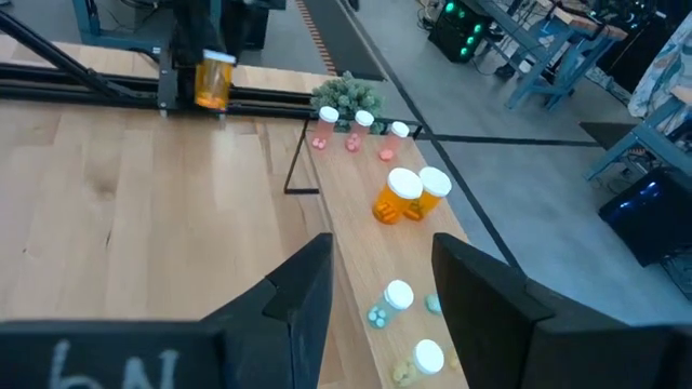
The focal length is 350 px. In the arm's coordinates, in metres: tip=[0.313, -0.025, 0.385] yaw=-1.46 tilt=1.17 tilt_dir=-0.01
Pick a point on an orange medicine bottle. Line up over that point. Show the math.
Orange medicine bottle: pixel (402, 189)
Where the gripper would land: below the image
Offset right in the image ≈ 0.114 m
Offset up in the image ≈ 0.240 m
Image right, in the arm's axes = (cos(yaw), sin(yaw)) = (cos(-1.46), sin(-1.46)) = (0.111, -0.994)
Image up, in the arm's axes = (-sin(yaw), cos(yaw)) = (0.994, 0.111)
Move = offset right × image right + offset up × image up = 0.114 × (0.111, -0.994) + 0.240 × (0.994, 0.111) = (0.251, -0.087) m
Goal = tip + move = (0.313, -0.025) + (0.251, -0.087) = (0.564, -0.112) m
Distance to move = √(0.251² + (-0.087)²) = 0.266 m
Lined up before the move (within 0.02 m)? 0.266 ≥ 0.02, so no
